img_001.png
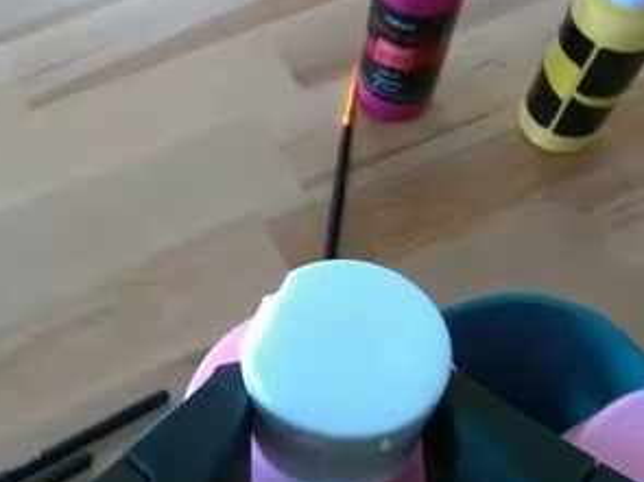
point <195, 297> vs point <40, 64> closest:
Point <195, 297>.
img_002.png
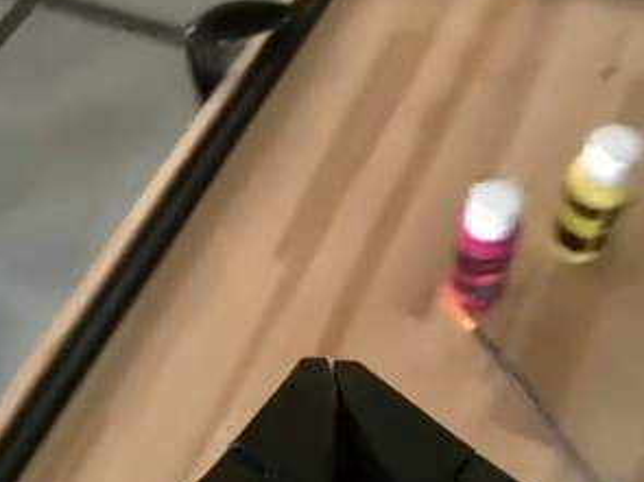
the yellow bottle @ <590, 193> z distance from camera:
0.40 metres.
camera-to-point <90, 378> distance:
0.44 metres.
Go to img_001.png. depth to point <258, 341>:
0.09 metres.
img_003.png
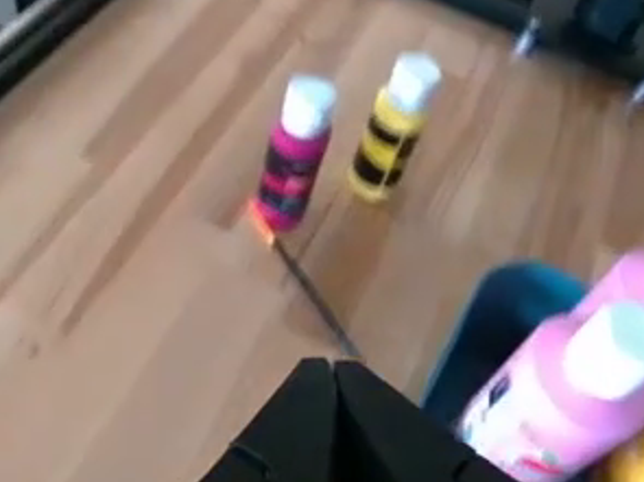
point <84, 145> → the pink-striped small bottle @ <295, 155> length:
0.15 metres.
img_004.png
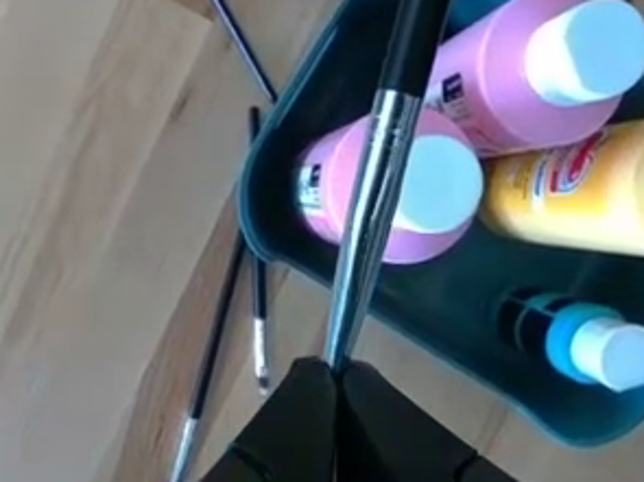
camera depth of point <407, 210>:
0.20 metres.
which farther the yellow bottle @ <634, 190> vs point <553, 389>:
Point <553, 389>.
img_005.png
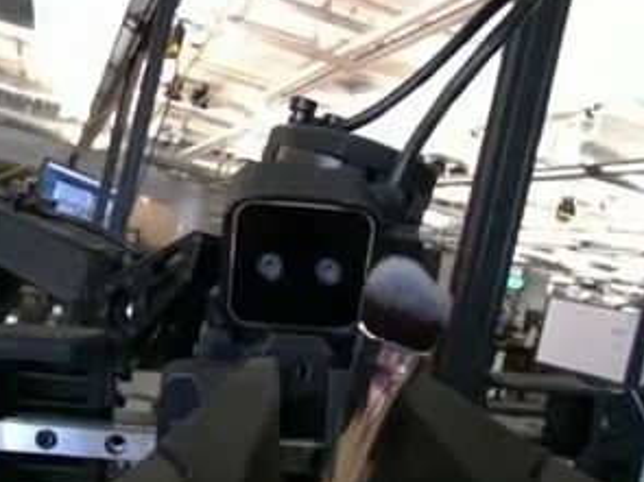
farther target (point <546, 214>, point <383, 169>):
Point <546, 214>.
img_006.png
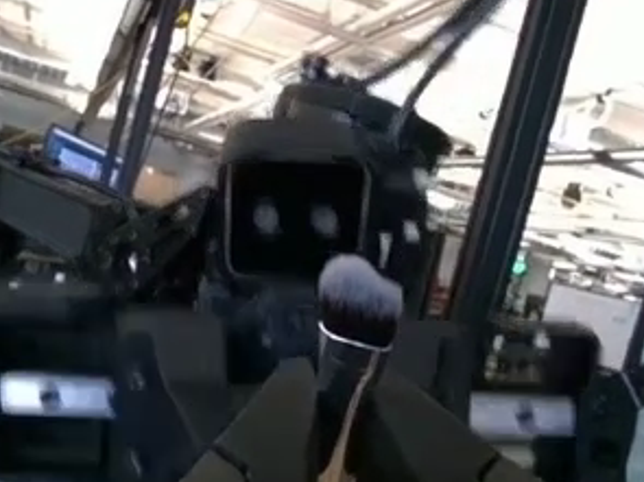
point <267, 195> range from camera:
0.22 metres.
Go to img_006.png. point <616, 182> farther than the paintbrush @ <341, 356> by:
4.60 metres.
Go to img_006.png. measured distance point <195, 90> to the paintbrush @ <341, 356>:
5.36 metres.
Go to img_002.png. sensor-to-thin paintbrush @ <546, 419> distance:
0.41 metres.
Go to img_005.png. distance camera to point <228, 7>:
4.80 metres.
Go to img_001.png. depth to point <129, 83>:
0.32 metres.
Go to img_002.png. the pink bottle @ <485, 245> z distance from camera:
0.39 metres.
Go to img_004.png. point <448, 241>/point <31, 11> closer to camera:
Point <448, 241>.
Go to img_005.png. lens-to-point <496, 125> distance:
0.63 metres.
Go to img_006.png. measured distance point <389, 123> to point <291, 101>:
0.04 metres.
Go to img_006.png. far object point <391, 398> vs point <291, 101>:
Point <291, 101>.
